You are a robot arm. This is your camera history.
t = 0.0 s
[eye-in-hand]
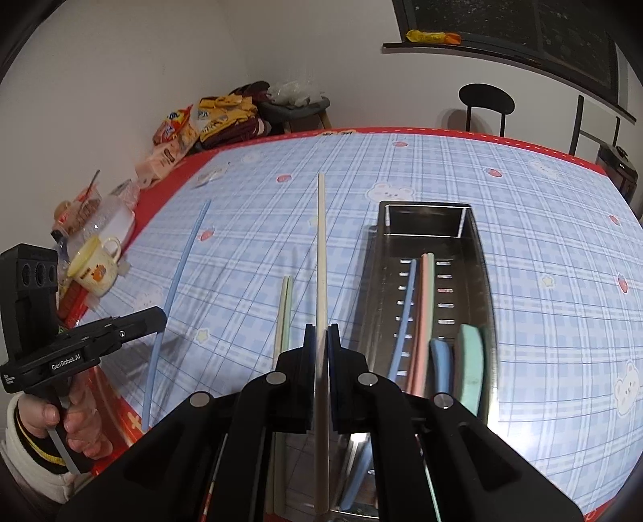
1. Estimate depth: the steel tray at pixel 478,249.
177 mm
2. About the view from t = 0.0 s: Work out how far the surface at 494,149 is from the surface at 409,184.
232 mm
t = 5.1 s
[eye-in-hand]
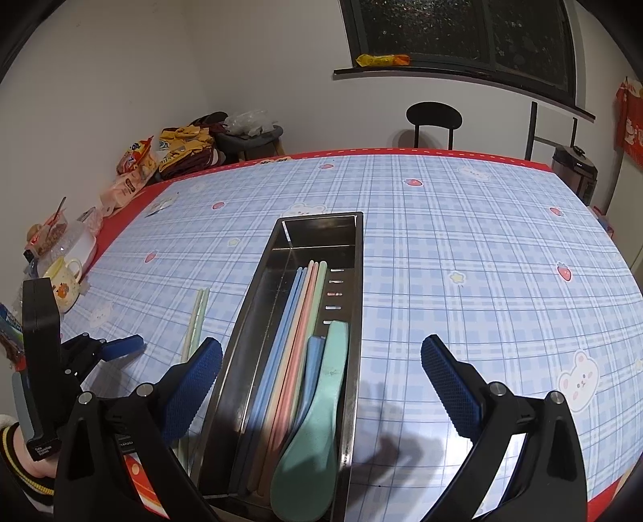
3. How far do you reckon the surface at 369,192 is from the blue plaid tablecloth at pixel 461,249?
175 mm
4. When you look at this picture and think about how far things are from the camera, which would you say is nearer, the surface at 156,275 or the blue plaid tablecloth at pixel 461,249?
The blue plaid tablecloth at pixel 461,249
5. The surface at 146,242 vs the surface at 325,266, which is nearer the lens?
The surface at 325,266
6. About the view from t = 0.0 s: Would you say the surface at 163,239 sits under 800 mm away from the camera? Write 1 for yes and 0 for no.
1
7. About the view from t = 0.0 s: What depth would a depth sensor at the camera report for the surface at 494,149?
345 mm
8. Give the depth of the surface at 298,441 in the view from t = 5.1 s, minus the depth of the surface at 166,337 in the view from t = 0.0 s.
-125 mm
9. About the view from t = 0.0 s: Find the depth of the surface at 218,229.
356 mm
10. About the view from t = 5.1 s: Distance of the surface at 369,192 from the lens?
367 mm
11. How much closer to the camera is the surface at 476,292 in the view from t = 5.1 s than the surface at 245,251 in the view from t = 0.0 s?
99 mm
